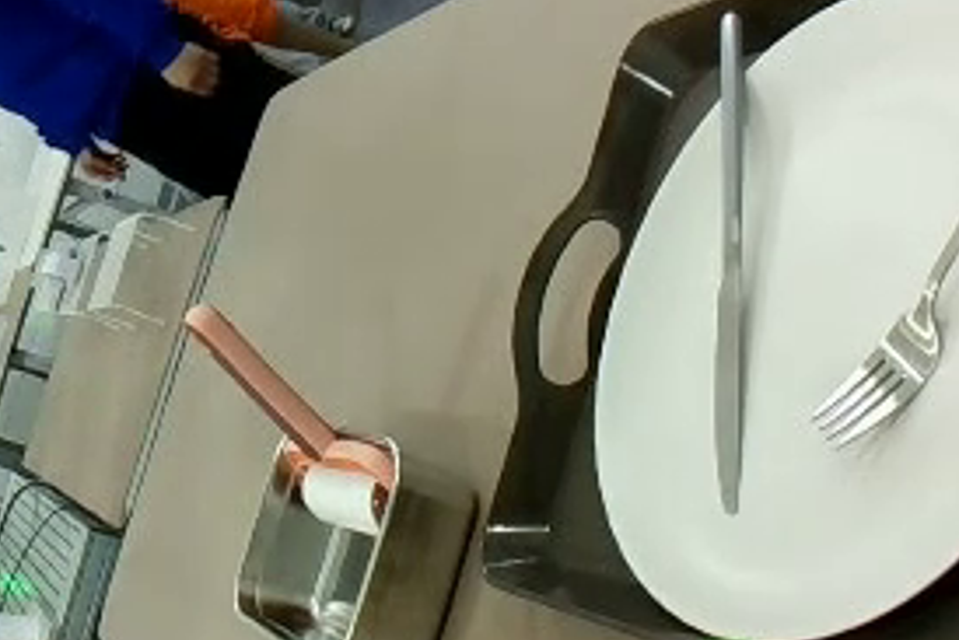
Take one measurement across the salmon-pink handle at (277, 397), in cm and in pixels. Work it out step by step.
Actual span ≈ 10.7 cm
Edge pixels: (192, 312), (328, 448)
Apparent span = sqrt((328 - 192)^2 + (448 - 312)^2) = 192 px
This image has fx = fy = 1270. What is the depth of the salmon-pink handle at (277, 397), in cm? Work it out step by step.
Distance from the camera = focal length * actual span / apparent span = 1270 * 10.7 / 192 = 70.8 cm
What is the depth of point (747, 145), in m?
0.523
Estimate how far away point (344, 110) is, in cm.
109.2
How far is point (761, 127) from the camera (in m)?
0.517
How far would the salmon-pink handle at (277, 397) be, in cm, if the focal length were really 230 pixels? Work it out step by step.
Distance from the camera = focal length * actual span / apparent span = 230 * 10.7 / 192 = 12.8 cm
